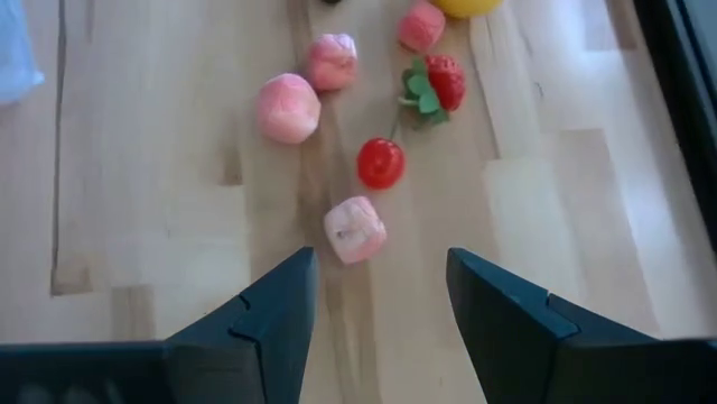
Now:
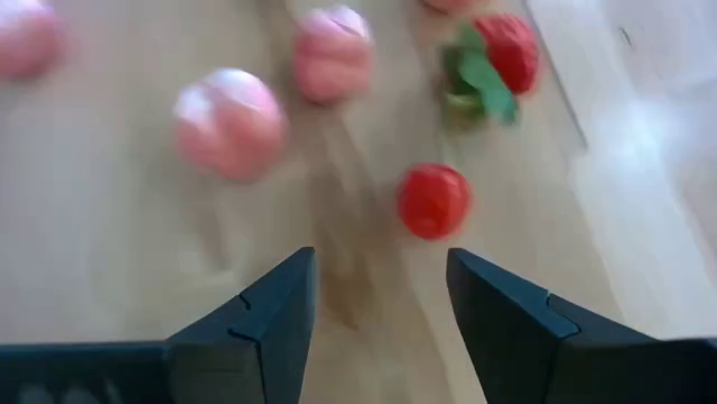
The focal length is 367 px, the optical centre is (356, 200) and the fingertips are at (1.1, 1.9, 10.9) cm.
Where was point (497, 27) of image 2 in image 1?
[437, 62]
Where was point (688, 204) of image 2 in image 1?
[565, 209]
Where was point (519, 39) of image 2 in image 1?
[449, 71]
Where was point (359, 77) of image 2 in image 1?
[346, 78]
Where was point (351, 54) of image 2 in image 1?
[344, 62]
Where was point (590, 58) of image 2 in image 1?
[512, 99]
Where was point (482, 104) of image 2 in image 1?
[418, 106]
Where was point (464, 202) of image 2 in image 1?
[400, 167]
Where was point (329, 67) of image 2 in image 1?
[329, 69]
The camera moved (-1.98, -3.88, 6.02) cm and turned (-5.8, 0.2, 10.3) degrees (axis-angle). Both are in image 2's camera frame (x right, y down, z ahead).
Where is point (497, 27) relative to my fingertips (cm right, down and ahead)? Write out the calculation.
Match in image 1: (437, 62)
Lens distortion: small
Without the rotation = (437, 62) rotated by (5.8, -0.2, -10.3) degrees = (409, 5)
Parallax in x = 409 − 497 = -88 px
Pixels from centre = 409 − 356 = 53 px
Depth = (focal length × move right − pixels from centre × move ahead) ÷ parallax = (367 × (-1.98) − 53 × 6.02) ÷ (-88) = (-726.66 − 319.06) ÷ (-88) = -1045.72 ÷ (-88) = 11.9 cm
Right of the camera = (x − centre x) × depth ÷ focal length = (497 − 356) × 11.9 ÷ 367 = 4.6 cm
Down from the camera = (y − centre y) × depth ÷ focal length = (27 − 200) × 11.9 ÷ 367 = -5.6 cm
From the fingertips = (right, down, depth) − fingertips = (4.6, -5.6, 11.9) − (1.1, 1.9, 10.9) = (3.5, -7.5, 1.0) cm
Would closing now pinch that exact spot? no
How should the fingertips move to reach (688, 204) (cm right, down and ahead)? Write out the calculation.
Match in image 1: (565, 209)
Lens distortion: small
Without the rotation = (565, 209) rotated by (5.8, -0.2, -10.3) degrees = (560, 134)
Parallax in x = 560 − 688 = -128 px
Pixels from centre = 560 − 356 = 204 px
Depth = (focal length × move right − pixels from centre × move ahead) ÷ parallax = (367 × (-1.98) − 204 × 6.02) ÷ (-128) = (-726.66 − 1228.08) ÷ (-128) = -1954.74 ÷ (-128) = 15.3 cm
Right of the camera ≈ 14.0 cm
Down from the camera ≈ 0.2 cm
From the fingertips = (right, down, depth) − fingertips = (14.0, 0.2, 15.3) − (1.1, 1.9, 10.9) = (12.9, -1.7, 4.4) cm
Would closing now pinch that exact spot? no
